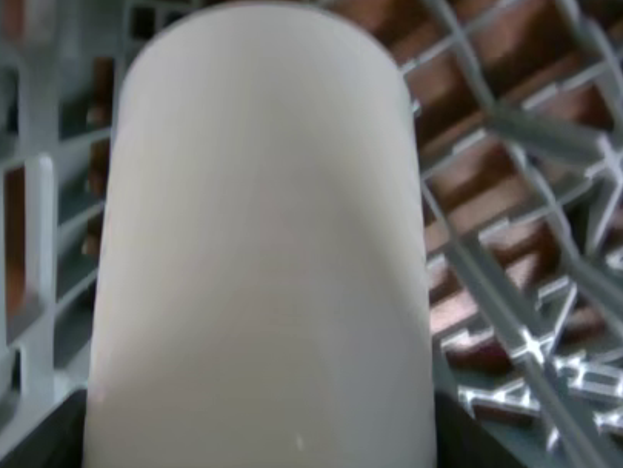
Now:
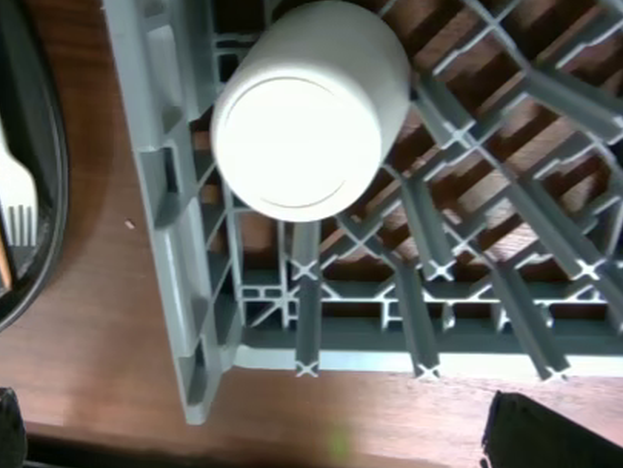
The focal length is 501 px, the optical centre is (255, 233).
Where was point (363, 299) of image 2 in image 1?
hidden
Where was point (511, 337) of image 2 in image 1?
hidden
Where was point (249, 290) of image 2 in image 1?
hidden
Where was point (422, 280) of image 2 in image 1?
hidden
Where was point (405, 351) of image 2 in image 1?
out of view
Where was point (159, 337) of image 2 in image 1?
hidden
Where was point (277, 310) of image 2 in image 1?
hidden
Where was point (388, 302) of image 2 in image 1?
hidden
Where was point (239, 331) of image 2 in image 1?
hidden
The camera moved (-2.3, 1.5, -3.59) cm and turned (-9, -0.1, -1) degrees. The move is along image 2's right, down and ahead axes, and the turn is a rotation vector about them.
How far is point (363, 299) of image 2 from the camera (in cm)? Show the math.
Match in image 1: hidden, so can't triangulate
Depth by eye ~ 30.1 cm
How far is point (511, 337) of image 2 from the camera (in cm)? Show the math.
Match in image 1: hidden, so can't triangulate
Depth by eye ~ 29.6 cm
